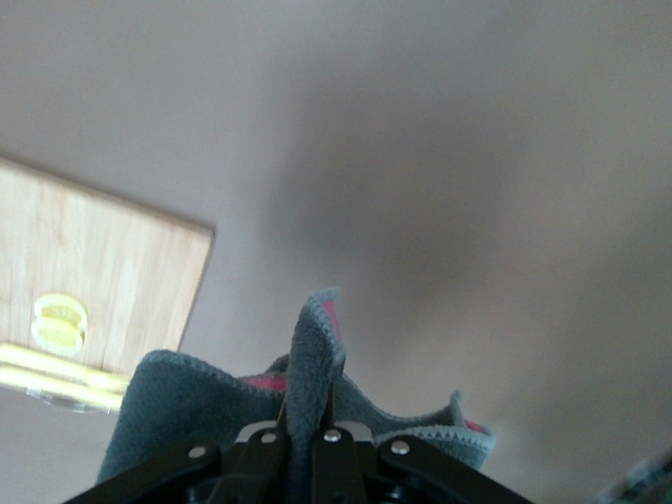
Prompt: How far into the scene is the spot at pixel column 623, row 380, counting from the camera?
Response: 0.614 metres

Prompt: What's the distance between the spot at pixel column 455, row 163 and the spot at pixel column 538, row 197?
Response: 0.106 metres

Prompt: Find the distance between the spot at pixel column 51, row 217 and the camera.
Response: 0.425 metres

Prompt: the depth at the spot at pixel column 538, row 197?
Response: 0.446 metres

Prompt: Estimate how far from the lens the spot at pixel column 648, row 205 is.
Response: 0.454 metres

